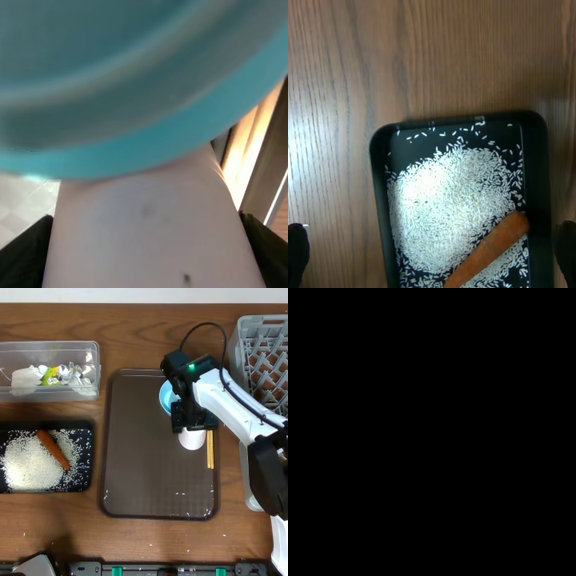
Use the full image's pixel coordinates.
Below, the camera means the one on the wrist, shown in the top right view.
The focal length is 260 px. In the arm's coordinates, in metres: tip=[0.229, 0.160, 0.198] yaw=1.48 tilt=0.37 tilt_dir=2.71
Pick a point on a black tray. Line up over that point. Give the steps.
Black tray: at (377, 184)
Spot straight below the gripper: (404, 155)
Offset right in the image ~ -0.030 m
Offset up in the image ~ -0.032 m
Image right, in the arm's axes = (cos(yaw), sin(yaw)) = (cos(1.48), sin(1.48)) = (0.091, 0.996)
Image up, in the arm's axes = (-sin(yaw), cos(yaw)) = (-0.996, 0.091)
Move = offset right * image right + offset up * image up = -0.030 * (0.091, 0.996) + (-0.032) * (-0.996, 0.091) = (0.029, -0.033) m
Goal = tip + move = (0.229, 0.160) + (0.029, -0.033) = (0.258, 0.127) m
Length of the move = sqrt(0.029**2 + (-0.033)**2) = 0.044 m
Lined up before the move (within 0.02 m)? 0.044 >= 0.02, so no
